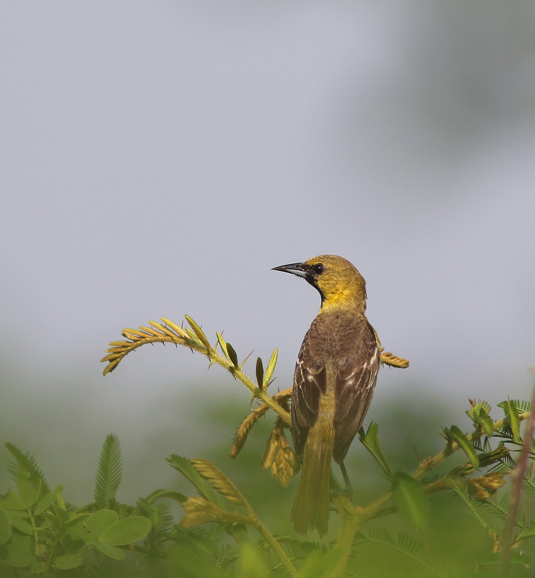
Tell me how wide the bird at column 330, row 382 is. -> The bird at column 330, row 382 has a width of 1.9 inches.
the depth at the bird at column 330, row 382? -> The range from the camera to the bird at column 330, row 382 is 22.5 inches.
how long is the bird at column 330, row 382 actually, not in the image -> The maximum extent of the bird at column 330, row 382 is roughly 6.4 inches.
